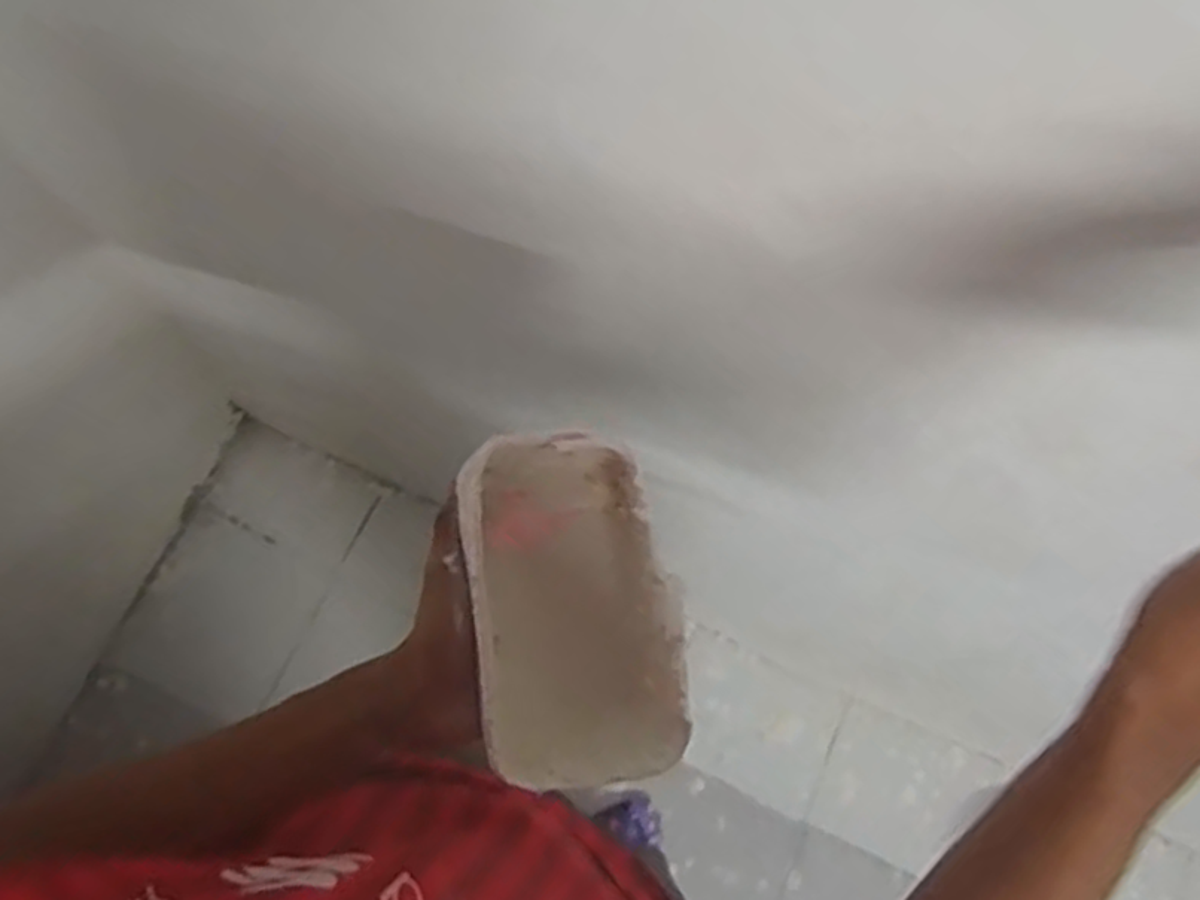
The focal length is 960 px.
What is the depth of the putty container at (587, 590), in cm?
52.7
